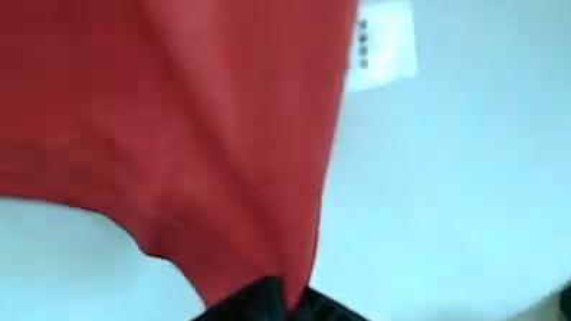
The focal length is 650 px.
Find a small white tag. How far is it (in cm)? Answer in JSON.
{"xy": [378, 43], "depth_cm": 15.6}
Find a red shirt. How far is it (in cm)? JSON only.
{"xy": [122, 35], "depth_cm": 14.3}
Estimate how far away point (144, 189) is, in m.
0.156
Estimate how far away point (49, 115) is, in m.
0.150
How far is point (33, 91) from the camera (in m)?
0.148
